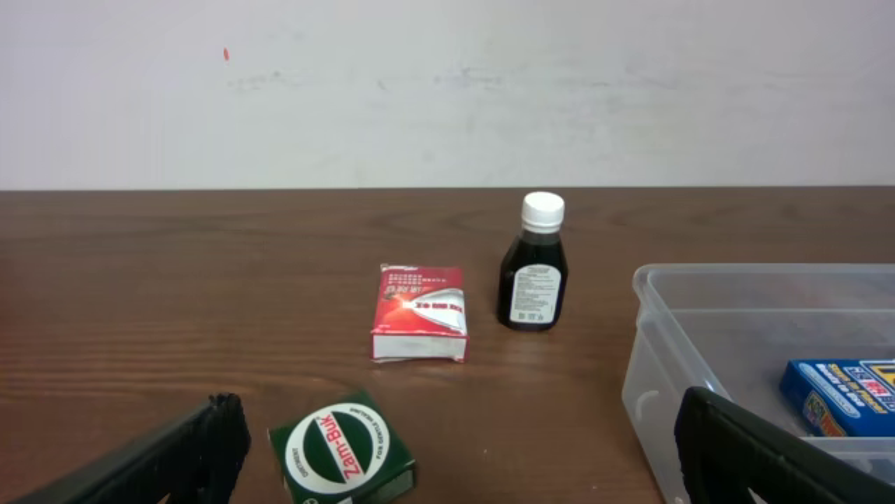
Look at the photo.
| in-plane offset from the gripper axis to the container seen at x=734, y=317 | Right 180mm / down 90mm. |
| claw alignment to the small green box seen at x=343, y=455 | Left 57mm / down 131mm. |
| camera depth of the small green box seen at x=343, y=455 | 241mm. |
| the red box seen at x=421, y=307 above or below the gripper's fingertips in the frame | Above. |
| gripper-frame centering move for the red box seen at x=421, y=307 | Left 22mm / down 116mm. |
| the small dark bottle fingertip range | 254mm. |
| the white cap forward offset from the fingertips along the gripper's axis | 238mm. |
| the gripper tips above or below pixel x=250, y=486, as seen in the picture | Above. |
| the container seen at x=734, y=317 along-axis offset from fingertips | 169mm. |
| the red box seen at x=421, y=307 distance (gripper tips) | 250mm. |
